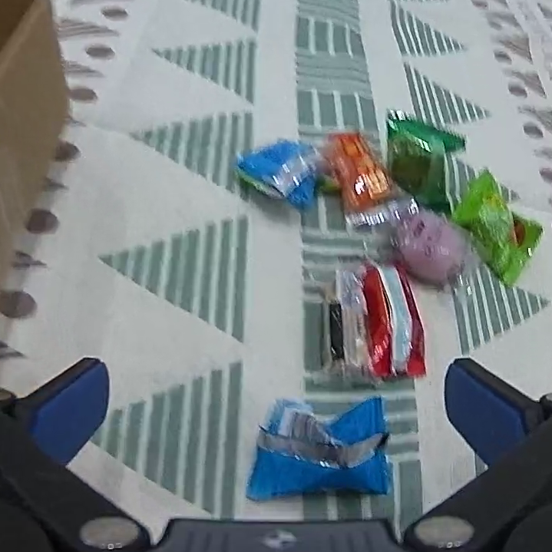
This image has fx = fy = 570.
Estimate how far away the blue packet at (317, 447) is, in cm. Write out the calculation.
Physical span ≈ 5.3 cm
Endpoints: (256, 450), (385, 444)
Span in the image = √((385 - 256)² + (450 - 444)²) = 129 px
Depth = focal length · physical span / span in the image = 570 · 5.3 / 129 = 23.4 cm
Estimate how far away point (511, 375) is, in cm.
27.8
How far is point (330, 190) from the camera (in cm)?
32.0
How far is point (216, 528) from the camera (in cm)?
6.0
